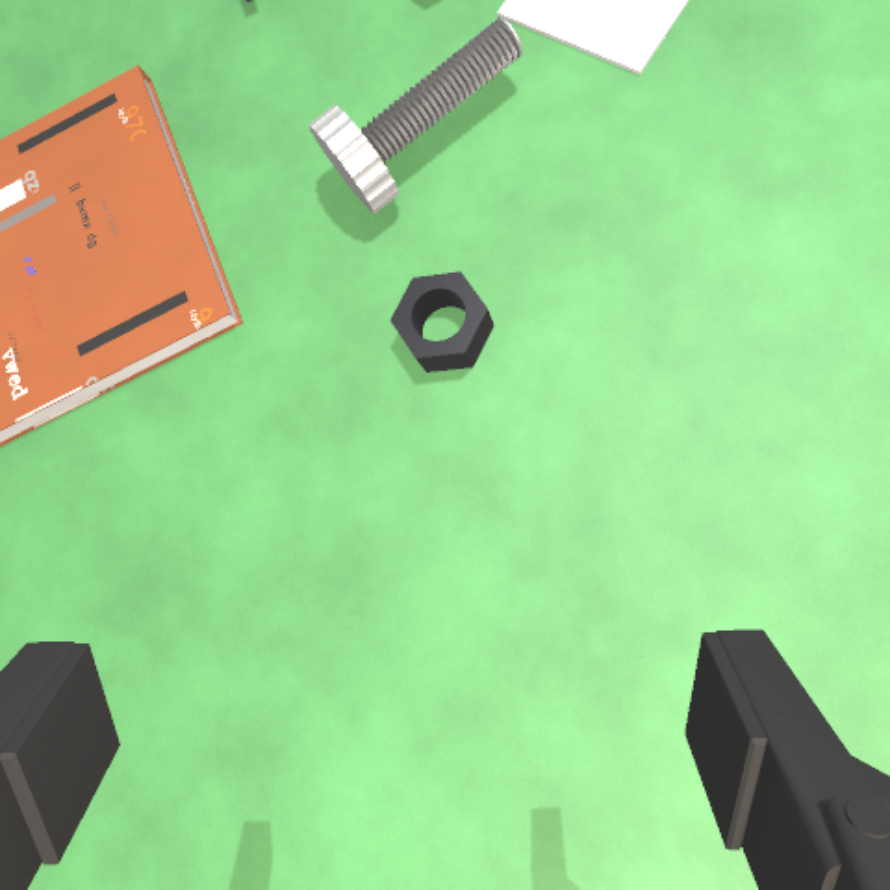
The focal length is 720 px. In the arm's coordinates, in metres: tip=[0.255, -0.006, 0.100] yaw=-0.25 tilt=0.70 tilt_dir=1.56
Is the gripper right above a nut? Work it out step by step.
Nut: at (431, 301)
Where the gripper would land, going straight down: (529, 637)
Offset right in the picture ≈ -0.039 m
Offset up in the picture ≈ 0.150 m
Picture right, in the arm's axes = (cos(yaw), sin(yaw)) = (cos(-0.25), sin(-0.25)) = (0.969, -0.247)
Picture up, in the arm's axes = (-sin(yaw), cos(yaw)) = (0.247, 0.969)
Move = offset right × picture right + offset up × picture up = -0.039 × (0.969, -0.247) + 0.150 × (0.247, 0.969) = (-0.001, 0.155) m
Goal = tip + move = (0.255, -0.006) + (-0.001, 0.155) = (0.254, 0.149) m
Distance to move = √((-0.001)² + 0.155²) = 0.155 m
Lined up (within 0.02 m)? 0.155 ≥ 0.02, so no
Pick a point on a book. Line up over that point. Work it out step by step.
Book: at (38, 280)
Where the gripper would land, going straight down: (529, 637)
Offset right in the picture ≈ -0.247 m
Offset up in the picture ≈ 0.179 m
Picture right, in the arm's axes = (cos(yaw), sin(yaw)) = (cos(-0.25), sin(-0.25)) = (0.969, -0.247)
Picture up, in the arm's axes = (-sin(yaw), cos(yaw)) = (0.247, 0.969)
Move = offset right × picture right + offset up × picture up = -0.247 × (0.969, -0.247) + 0.179 × (0.247, 0.969) = (-0.195, 0.234) m
Goal = tip + move = (0.255, -0.006) + (-0.195, 0.234) = (0.060, 0.228) m
Distance to move = √((-0.195)² + 0.234²) = 0.305 m
Lined up already (within 0.02 m)? 0.305 ≥ 0.02, so no
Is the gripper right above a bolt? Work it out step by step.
Bolt: at (410, 114)
Where the gripper would land, going straight down: (529, 637)
Offset right in the picture ≈ -0.044 m
Offset up in the picture ≈ 0.236 m
Picture right, in the arm's axes = (cos(yaw), sin(yaw)) = (cos(-0.25), sin(-0.25)) = (0.969, -0.247)
Picture up, in the arm's axes = (-sin(yaw), cos(yaw)) = (0.247, 0.969)
Move = offset right × picture right + offset up × picture up = -0.044 × (0.969, -0.247) + 0.236 × (0.247, 0.969) = (0.016, 0.240) m
Goal = tip + move = (0.255, -0.006) + (0.016, 0.240) = (0.271, 0.234) m
Distance to move = √(0.016² + 0.240²) = 0.241 m
Lined up (within 0.02 m)? 0.241 ≥ 0.02, so no
